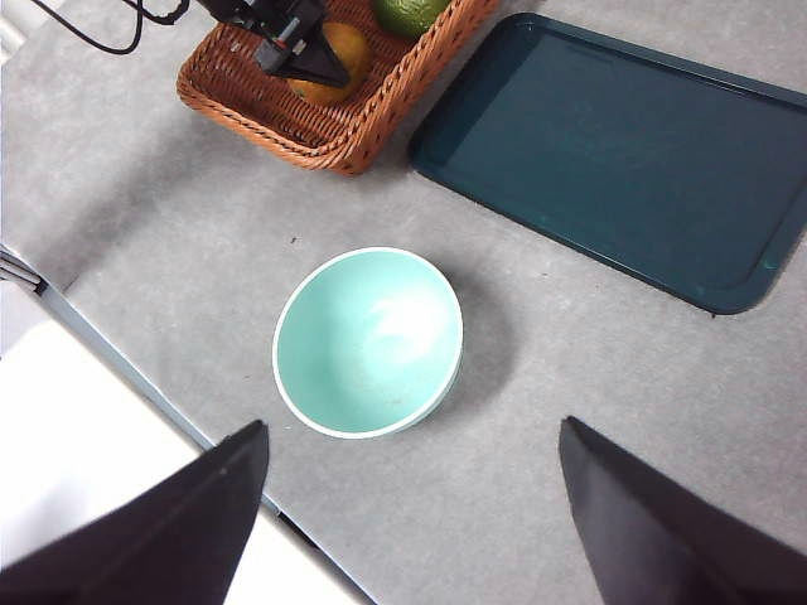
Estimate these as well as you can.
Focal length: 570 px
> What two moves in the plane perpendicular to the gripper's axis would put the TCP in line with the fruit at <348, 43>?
In the gripper frame, pointing the fingers straight at the fruit at <348, 43> calls for a shift of 5.1 cm left and 9.9 cm up.
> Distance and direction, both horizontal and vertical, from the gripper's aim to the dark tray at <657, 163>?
16.5 cm right and 1.9 cm up to line up with the dark tray at <657, 163>.
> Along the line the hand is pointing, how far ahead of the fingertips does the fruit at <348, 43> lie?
Around 39.0 cm forward.
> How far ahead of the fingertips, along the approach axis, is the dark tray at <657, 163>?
28.9 cm along the approach axis.
